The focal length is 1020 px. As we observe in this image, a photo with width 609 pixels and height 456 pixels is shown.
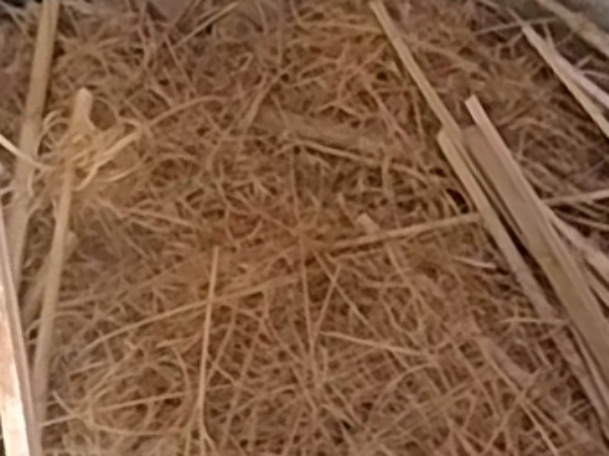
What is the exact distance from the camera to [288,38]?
1331mm

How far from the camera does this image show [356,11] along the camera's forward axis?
4.369 ft

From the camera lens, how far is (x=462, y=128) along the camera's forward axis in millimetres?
1193

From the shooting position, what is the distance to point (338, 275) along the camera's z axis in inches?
43.34

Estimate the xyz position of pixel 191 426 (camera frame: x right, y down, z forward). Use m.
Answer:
(-0.105, 0.184, 0.928)

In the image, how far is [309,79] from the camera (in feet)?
4.24

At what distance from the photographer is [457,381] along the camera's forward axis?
3.361ft

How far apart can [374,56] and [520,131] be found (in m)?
0.20

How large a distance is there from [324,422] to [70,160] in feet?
1.21

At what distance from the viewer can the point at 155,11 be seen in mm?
1416

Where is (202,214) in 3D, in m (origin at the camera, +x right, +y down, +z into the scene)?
(-0.118, -0.015, 1.154)

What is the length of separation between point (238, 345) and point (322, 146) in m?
0.31

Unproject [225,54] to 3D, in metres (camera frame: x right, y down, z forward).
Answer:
(-0.107, -0.228, 1.350)

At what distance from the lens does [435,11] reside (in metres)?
1.37

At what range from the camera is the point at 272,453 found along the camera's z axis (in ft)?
3.19

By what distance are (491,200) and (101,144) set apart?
436mm

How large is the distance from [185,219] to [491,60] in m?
0.44

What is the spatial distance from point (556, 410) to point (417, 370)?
0.15 meters
